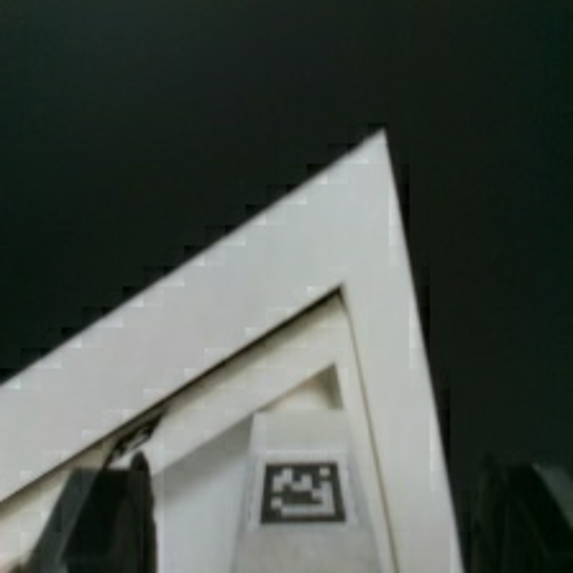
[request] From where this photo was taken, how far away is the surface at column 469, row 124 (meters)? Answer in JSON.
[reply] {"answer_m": 0.152}
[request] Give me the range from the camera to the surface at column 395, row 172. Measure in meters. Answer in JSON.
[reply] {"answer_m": 0.153}
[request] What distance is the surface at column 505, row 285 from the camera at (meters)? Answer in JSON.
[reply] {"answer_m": 0.157}
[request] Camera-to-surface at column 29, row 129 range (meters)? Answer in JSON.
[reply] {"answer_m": 0.152}
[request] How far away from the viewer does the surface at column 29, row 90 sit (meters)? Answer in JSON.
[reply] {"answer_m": 0.151}
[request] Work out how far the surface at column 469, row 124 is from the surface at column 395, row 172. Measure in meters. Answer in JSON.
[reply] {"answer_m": 0.029}
